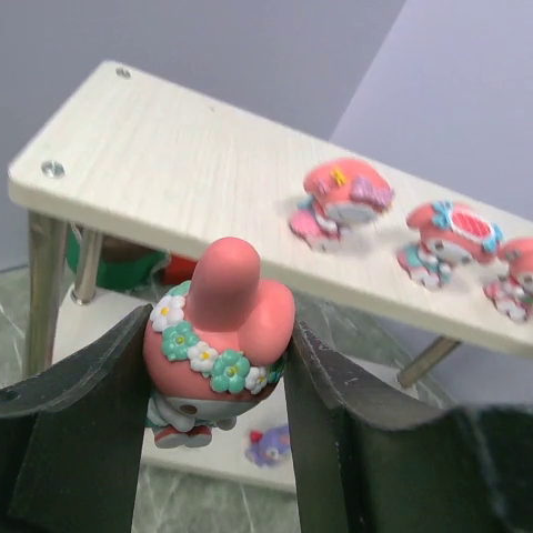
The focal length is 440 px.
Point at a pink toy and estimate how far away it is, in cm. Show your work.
Pixel: (219, 332)
Edges: (157, 303), (262, 399)
Size in pixels = sqrt((262 - 157)^2 + (399 - 303)^2) = 142 px
Real size ≈ 3.9 cm
Distance from the camera = focal length * real size / size in pixels = 440 * 3.9 / 142 = 12.1 cm
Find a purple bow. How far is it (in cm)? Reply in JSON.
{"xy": [364, 191], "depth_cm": 24.3}
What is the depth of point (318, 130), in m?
0.807
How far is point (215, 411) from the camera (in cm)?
12.0
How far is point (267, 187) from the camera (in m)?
0.312
